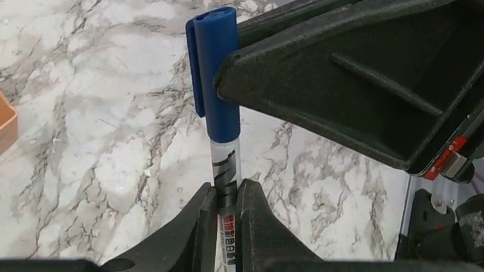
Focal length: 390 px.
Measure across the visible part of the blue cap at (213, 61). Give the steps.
Physical size ≈ 4.0 cm
Opposite edges: (210, 11), (219, 142)
Apparent size = √((219 - 210)² + (142 - 11)²) = 131 px
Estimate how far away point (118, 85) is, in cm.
42.8
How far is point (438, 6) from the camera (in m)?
0.11
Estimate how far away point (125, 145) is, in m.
0.40
